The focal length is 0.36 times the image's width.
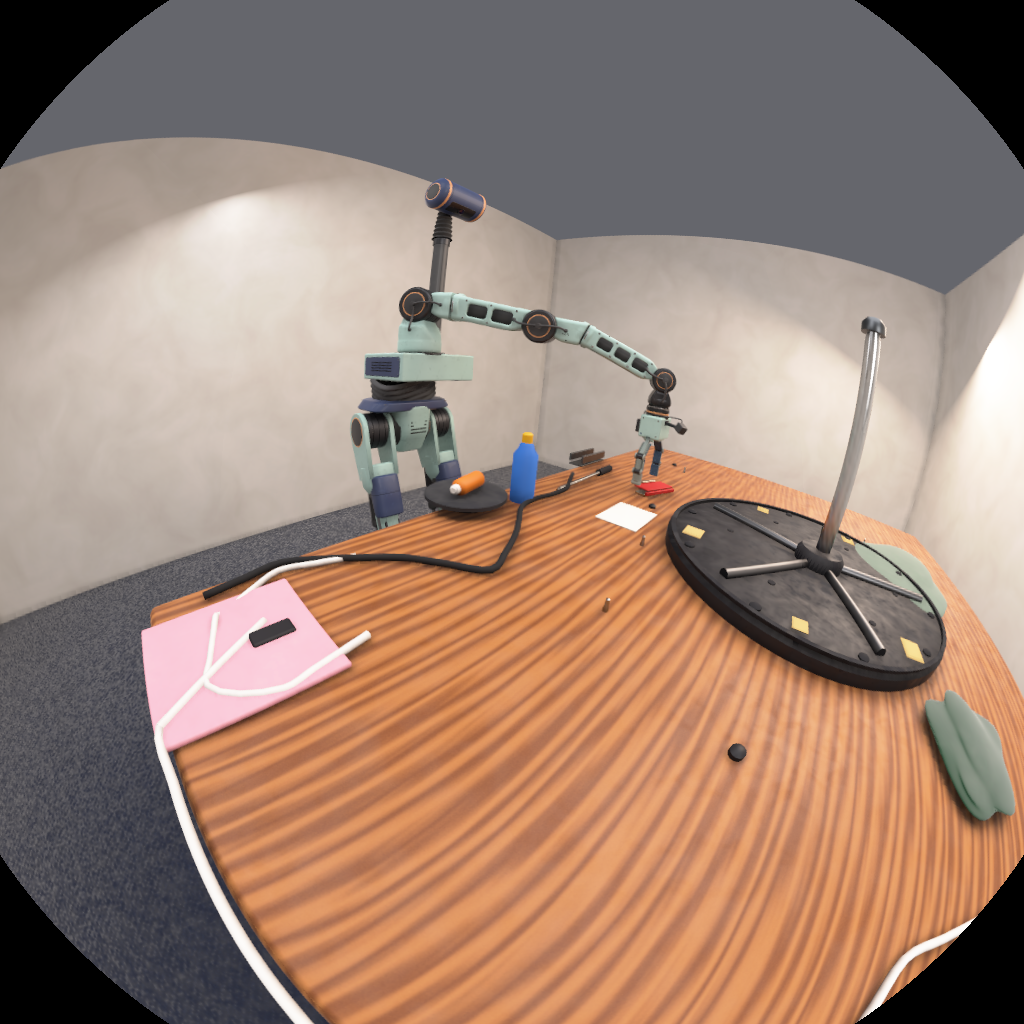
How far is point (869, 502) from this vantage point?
2.02m

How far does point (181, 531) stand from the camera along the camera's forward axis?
1.57 metres

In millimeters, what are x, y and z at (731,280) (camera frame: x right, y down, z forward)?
(1845, -1946, 2315)

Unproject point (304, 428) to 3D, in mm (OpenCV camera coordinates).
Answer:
(-1316, -530, 2065)

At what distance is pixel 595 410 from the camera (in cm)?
352.4

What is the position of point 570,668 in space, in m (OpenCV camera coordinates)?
(0.065, 0.174, 0.386)

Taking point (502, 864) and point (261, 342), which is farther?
point (261, 342)

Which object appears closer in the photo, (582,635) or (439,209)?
(582,635)

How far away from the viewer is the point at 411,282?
225.4cm

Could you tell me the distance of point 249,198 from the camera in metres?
1.17

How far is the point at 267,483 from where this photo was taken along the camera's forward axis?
1.97 meters

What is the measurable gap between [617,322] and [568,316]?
55.6 cm

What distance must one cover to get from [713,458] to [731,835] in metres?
3.22

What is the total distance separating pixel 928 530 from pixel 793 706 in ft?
9.25

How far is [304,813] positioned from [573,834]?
0.21 m

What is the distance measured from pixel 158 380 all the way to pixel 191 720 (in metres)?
2.06

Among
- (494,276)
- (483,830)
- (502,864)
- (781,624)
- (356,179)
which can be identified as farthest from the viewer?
(494,276)

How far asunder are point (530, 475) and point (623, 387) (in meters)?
2.88

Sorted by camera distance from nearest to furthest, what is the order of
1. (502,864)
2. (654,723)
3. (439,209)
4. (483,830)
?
(502,864) → (483,830) → (654,723) → (439,209)

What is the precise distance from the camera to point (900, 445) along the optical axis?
1.74 meters

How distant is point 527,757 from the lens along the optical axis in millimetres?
277

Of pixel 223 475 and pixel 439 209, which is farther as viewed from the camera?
pixel 223 475

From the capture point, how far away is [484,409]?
3.29 meters
